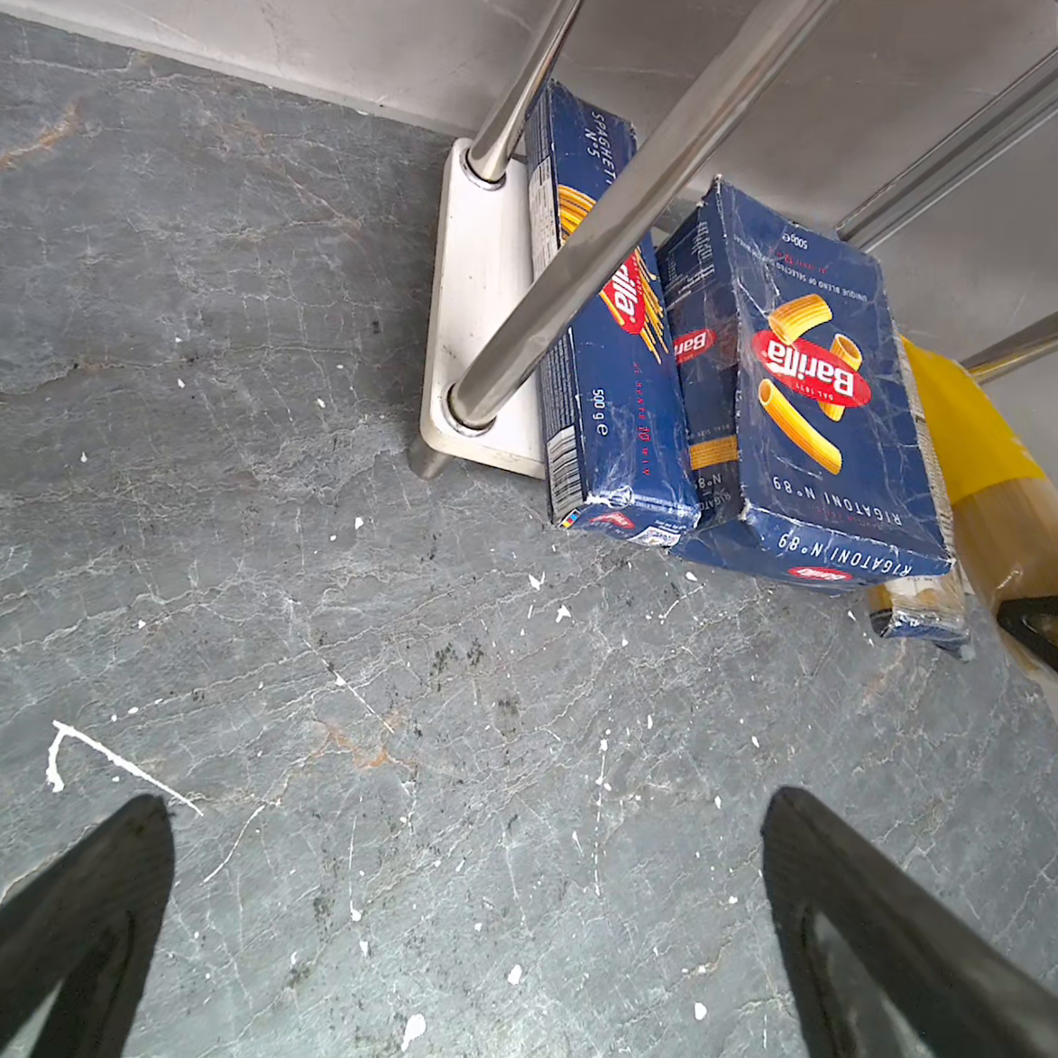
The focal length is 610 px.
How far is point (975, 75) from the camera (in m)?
0.564
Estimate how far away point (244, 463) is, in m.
0.316
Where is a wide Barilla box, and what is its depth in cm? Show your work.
Location: (798, 387)
Edges: (798, 226), (813, 586)
Span in the image = sqrt((813 - 798)^2 + (586 - 226)^2) = 360 px
Actual span: about 21.1 cm
Depth = focal length * actual span / span in the image = 610 * 21.1 / 360 = 35.8 cm
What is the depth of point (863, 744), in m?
0.435
